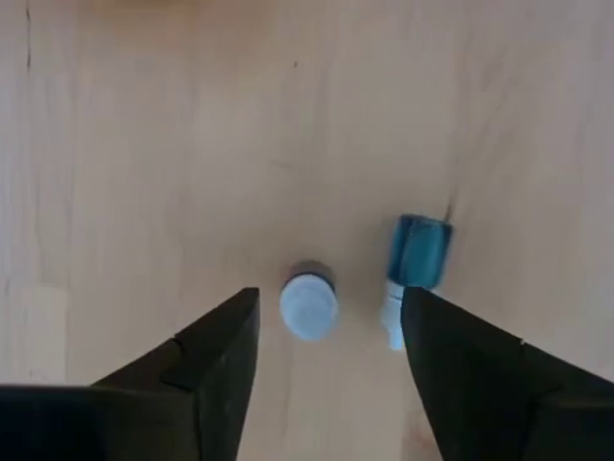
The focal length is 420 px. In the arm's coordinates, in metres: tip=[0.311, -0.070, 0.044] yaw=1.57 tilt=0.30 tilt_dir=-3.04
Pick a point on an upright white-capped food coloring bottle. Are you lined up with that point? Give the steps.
Upright white-capped food coloring bottle: pixel (308, 306)
Where the gripper would land: (318, 299)
Offset right in the picture ~ -0.003 m
Offset up in the picture ~ -0.001 m
Picture right, in the arm's axes = (cos(yaw), sin(yaw)) = (cos(1.57), sin(1.57)) = (0.001, 1.000)
Picture up, in the arm's axes = (-sin(yaw), cos(yaw)) = (-1.000, 0.001)
Move = offset right * picture right + offset up * picture up = -0.003 * (0.001, 1.000) + (-0.001) * (-1.000, 0.001) = (0.001, -0.003) m
Target = tip + move = (0.311, -0.070) + (0.001, -0.003) = (0.312, -0.073) m
Distance to move = sqrt(0.001**2 + (-0.003)**2) = 0.003 m
Lined up (within 0.02 m)? 0.003 < 0.02, so yes
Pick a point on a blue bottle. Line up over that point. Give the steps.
Blue bottle: pixel (421, 252)
Where the gripper would land: (318, 299)
Offset right in the picture ~ 0.034 m
Offset up in the picture ~ 0.012 m
Picture right, in the arm's axes = (cos(yaw), sin(yaw)) = (cos(1.57), sin(1.57)) = (0.001, 1.000)
Picture up, in the arm's axes = (-sin(yaw), cos(yaw)) = (-1.000, 0.001)
Move = offset right * picture right + offset up * picture up = 0.034 * (0.001, 1.000) + 0.012 * (-1.000, 0.001) = (-0.012, 0.034) m
Target = tip + move = (0.311, -0.070) + (-0.012, 0.034) = (0.299, -0.036) m
Distance to move = sqrt((-0.012)**2 + 0.034**2) = 0.036 m
Lined up before the move (within 0.02 m)? 0.036 >= 0.02, so no
